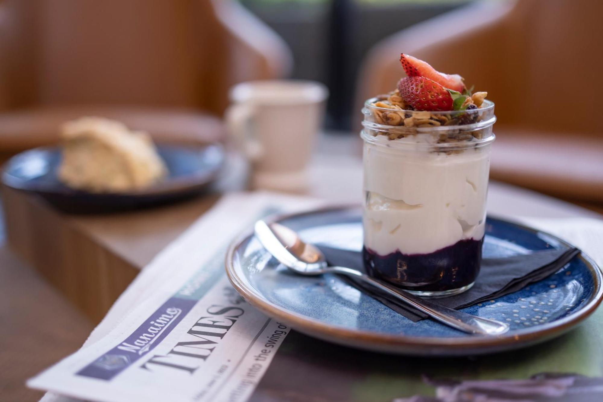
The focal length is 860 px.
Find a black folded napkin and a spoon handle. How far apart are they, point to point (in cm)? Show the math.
Black folded napkin: at (484, 285), depth: about 47.7 cm
Spoon handle: at (430, 306), depth: about 44.4 cm
Offset across the image: about 3.6 cm
Depth offset = 47.7 - 44.4 = 3.3 cm
Straight-line distance = sqrt(offset across the image^2 + depth offset^2) = sqrt(3.6^2 + 3.3^2) = 4.9 cm
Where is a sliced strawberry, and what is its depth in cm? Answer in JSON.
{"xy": [430, 73], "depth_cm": 46.0}
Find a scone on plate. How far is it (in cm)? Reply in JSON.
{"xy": [108, 157], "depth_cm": 70.0}
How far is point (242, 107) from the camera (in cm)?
75.7
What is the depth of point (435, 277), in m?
0.466
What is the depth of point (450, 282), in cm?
46.8
